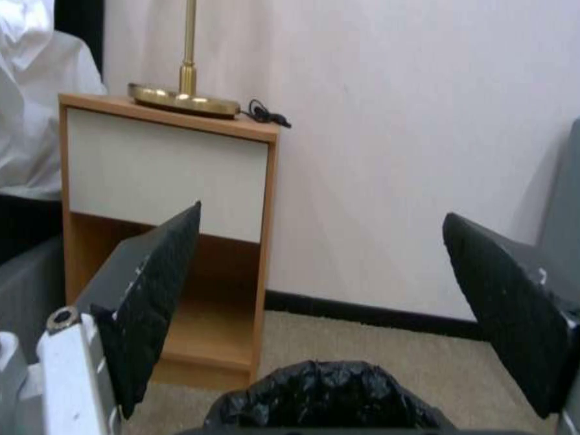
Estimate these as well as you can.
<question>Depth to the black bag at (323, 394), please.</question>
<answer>35.5 cm.</answer>
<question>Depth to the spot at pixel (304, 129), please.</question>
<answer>92.1 cm.</answer>
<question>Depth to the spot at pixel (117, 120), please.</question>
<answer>57.5 cm.</answer>
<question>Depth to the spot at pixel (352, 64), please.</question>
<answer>88.7 cm.</answer>
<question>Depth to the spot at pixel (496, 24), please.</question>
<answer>86.1 cm.</answer>
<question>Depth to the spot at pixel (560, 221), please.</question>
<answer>88.9 cm.</answer>
